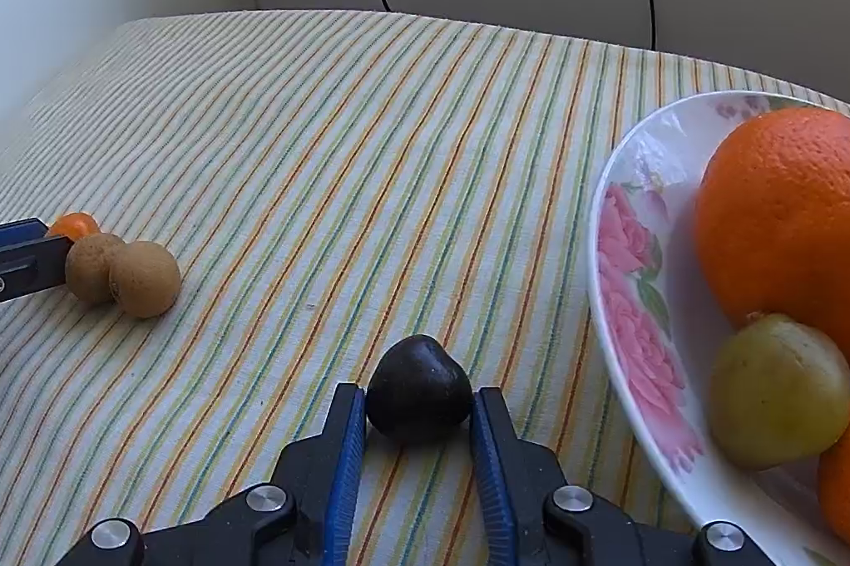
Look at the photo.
If someone looks at a mirrored copy of this photo, which side, right or left, should they search for the green fruit at [779, 390]?
A. left
B. right
A

If you average the pixel positions of the green fruit at [779, 390] and the dark plum-like fruit at [419, 390], is the result to the right or left of the dark plum-like fruit at [419, 390]?
A. right
B. left
A

Imagine wiping the image blank with a sideways stroke beginning at the right border. Does the floral bowl at [638, 288] vanish ahead of the centre point?
A. no
B. yes
B

